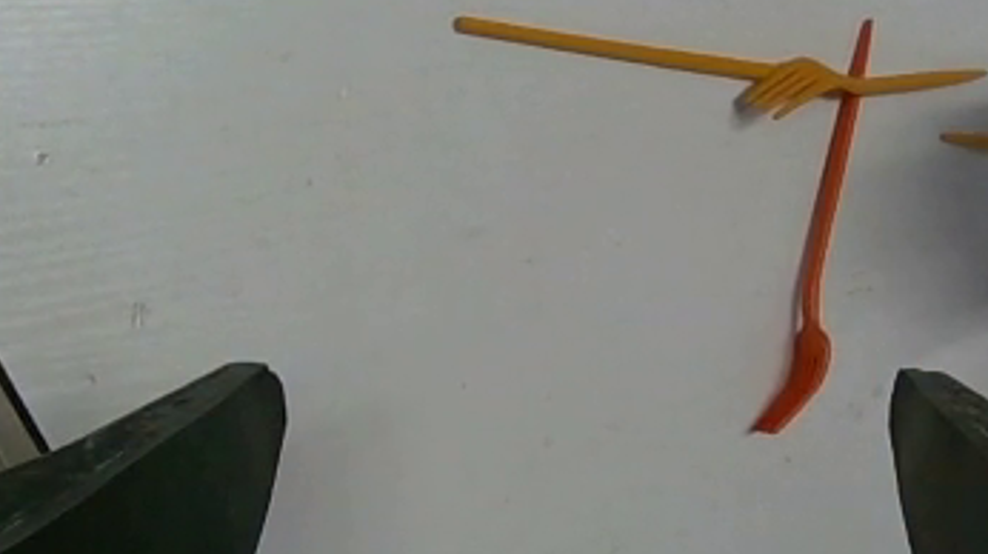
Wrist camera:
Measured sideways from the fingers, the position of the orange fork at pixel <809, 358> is 8.1 centimetres right.
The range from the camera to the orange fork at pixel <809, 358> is 46.0 centimetres.
